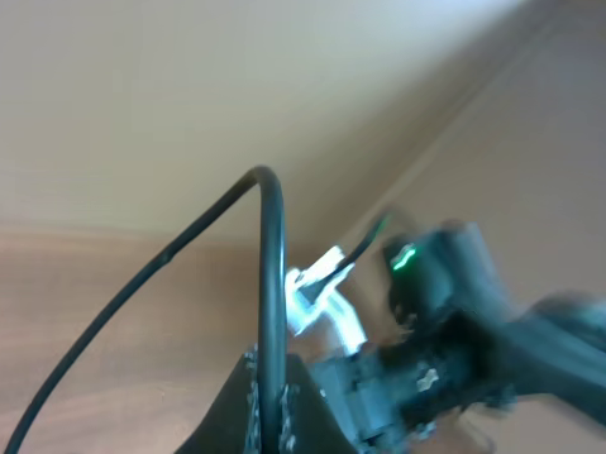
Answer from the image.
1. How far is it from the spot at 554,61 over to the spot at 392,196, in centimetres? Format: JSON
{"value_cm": 39.1}
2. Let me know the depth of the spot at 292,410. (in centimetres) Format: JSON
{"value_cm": 6.6}
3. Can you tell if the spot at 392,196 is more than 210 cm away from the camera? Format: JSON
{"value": false}
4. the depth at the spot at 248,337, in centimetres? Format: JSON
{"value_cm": 65.1}
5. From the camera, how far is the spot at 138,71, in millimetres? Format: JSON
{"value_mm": 446}
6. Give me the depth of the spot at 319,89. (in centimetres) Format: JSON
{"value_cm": 62.7}
